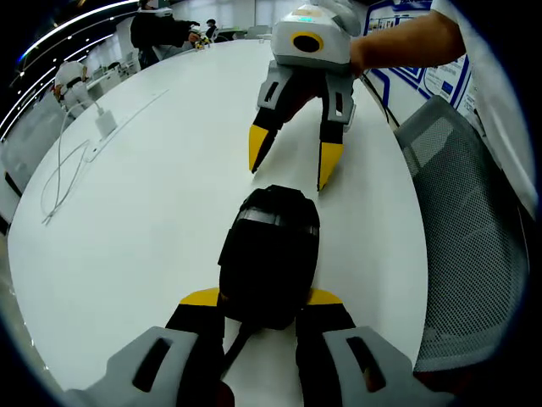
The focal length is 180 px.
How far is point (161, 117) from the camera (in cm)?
27.8
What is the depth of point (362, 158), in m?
0.236
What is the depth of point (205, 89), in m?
0.346
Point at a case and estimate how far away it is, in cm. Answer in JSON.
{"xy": [271, 253], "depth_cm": 7.8}
